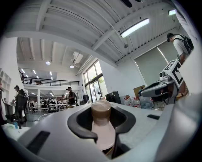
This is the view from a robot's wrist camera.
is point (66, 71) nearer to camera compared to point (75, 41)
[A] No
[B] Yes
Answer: A
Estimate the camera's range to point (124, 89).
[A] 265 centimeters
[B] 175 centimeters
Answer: A
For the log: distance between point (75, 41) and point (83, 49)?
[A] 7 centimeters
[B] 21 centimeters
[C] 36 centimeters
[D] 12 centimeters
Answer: C
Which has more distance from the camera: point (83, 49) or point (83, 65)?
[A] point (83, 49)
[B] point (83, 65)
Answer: B
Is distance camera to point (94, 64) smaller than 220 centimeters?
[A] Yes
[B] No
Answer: B
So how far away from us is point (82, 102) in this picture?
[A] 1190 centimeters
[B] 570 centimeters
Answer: B
